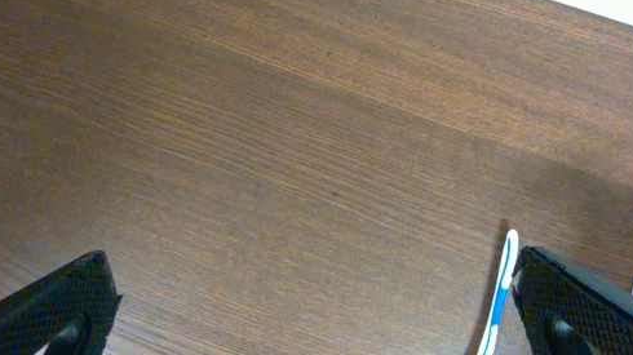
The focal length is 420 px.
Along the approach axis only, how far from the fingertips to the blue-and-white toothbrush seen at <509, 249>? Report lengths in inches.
Approximately 8.2 inches
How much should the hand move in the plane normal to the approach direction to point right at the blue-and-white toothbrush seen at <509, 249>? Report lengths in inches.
Right 6.5 inches, down 7.3 inches
